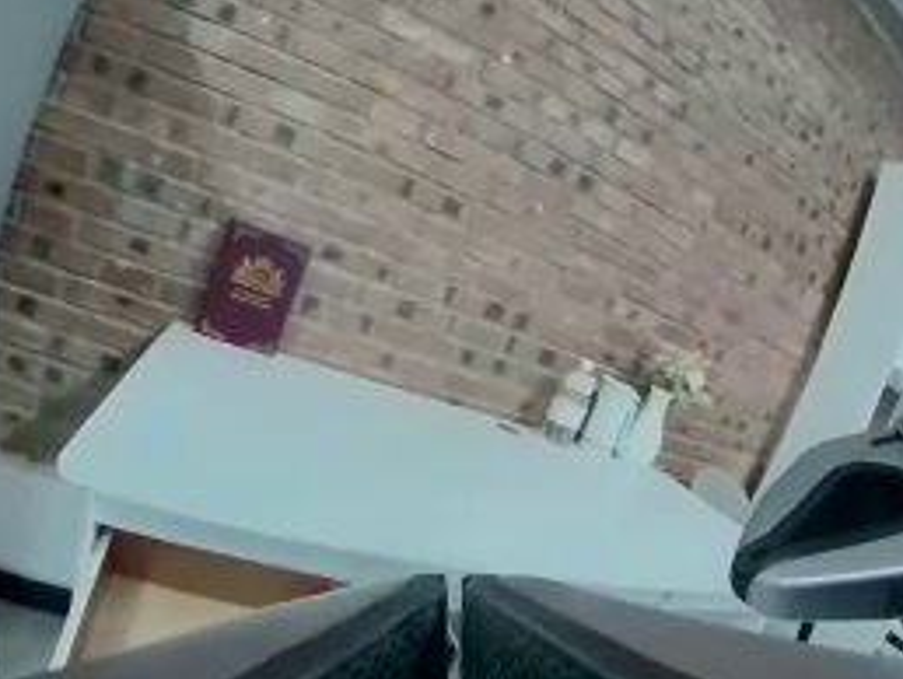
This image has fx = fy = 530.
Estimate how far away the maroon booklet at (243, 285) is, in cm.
97.2
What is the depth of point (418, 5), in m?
0.95
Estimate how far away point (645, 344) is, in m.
1.31
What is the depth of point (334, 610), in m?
0.08
